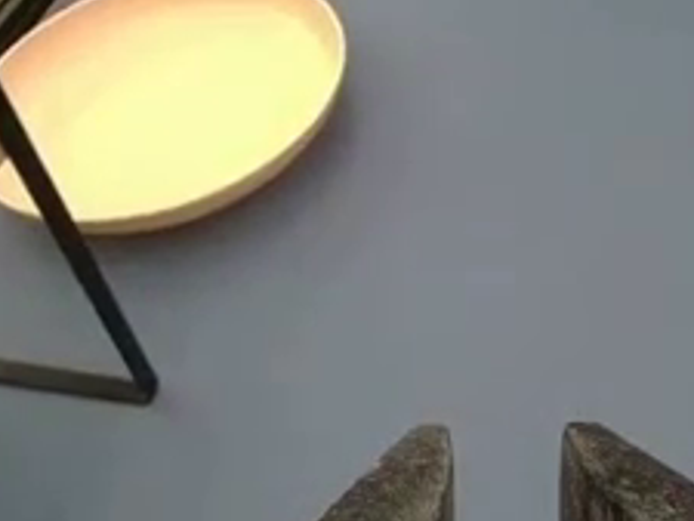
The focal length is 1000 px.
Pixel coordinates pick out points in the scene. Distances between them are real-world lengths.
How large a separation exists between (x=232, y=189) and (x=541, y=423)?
0.587 feet

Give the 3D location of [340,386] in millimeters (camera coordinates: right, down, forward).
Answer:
(-2, 52, 407)

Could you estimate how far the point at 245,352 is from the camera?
0.43 meters

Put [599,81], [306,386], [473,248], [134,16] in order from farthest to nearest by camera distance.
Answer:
[134,16]
[599,81]
[473,248]
[306,386]

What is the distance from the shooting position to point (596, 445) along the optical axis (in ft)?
0.32

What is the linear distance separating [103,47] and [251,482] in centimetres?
29.7

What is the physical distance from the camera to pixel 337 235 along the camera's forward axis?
0.47m

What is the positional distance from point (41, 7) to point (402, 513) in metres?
0.63

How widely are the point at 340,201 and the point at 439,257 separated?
6.3 centimetres

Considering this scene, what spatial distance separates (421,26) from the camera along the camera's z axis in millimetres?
563

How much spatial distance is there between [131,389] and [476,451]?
0.15 m

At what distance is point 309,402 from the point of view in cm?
40.5

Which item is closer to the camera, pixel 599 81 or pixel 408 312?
pixel 408 312

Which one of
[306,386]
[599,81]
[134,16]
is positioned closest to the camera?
[306,386]

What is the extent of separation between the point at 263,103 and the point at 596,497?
1.498 feet

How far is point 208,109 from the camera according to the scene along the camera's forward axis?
0.53 m

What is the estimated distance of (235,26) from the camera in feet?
1.88

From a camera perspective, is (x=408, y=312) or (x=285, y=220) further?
(x=285, y=220)

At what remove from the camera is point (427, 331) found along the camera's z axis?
1.370ft

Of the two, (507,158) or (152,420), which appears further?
(507,158)

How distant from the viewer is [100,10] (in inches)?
22.96

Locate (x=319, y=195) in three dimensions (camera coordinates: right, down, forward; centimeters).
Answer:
(-1.2, -3.1, 48.6)

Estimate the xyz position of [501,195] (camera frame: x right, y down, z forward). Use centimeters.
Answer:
(7.2, -3.0, 46.1)
